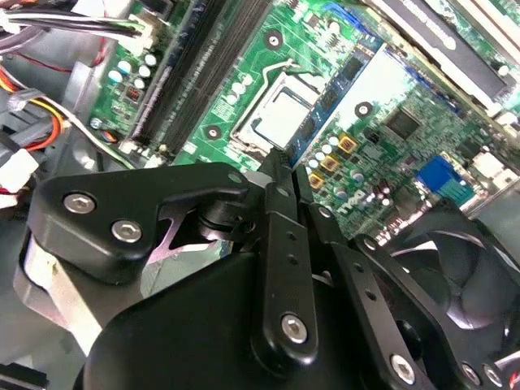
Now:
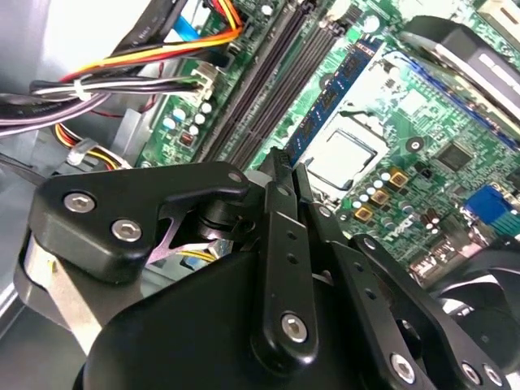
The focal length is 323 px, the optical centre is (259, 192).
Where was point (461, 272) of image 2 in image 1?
[403, 238]
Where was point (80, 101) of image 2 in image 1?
[7, 34]
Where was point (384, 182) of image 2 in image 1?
[333, 147]
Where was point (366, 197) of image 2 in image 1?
[315, 162]
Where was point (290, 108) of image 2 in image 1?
[235, 65]
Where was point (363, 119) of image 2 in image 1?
[309, 79]
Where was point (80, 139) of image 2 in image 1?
[24, 87]
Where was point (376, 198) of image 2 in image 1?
[325, 164]
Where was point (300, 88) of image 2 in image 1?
[242, 43]
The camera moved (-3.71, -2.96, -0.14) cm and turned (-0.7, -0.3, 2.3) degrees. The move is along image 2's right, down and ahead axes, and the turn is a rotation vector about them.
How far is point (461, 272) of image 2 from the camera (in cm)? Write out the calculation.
In image 1: (403, 238)
Lens distortion: small
With the camera's turn undone = (403, 238) rotated by (0.7, 0.3, -2.3) degrees = (406, 228)
Shift in x = 406 - 461 = -55 px
Pixels from centre = 406 - 259 = 147 px
Depth = (focal length · move right - pixels from centre · move ahead) / shift = (323 · (-3.71) - 147 · (-0.14)) / (-55) = (-1198.33 - (-20.58)) / (-55) = -1177.75 / (-55) = 21.4 cm
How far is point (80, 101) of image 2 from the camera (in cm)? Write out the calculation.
In image 1: (7, 34)
Lens distortion: small
With the camera's turn undone = (7, 34) rotated by (0.7, 0.3, -2.3) degrees = (2, 40)
Shift in x = 2 - 80 = -78 px
Pixels from centre = 2 - 259 = -257 px
Depth = (focal length · move right - pixels from centre · move ahead) / shift = (323 · (-3.71) - (-257) · (-0.14)) / (-78) = (-1198.33 - 35.98) / (-78) = -1234.31 / (-78) = 15.8 cm
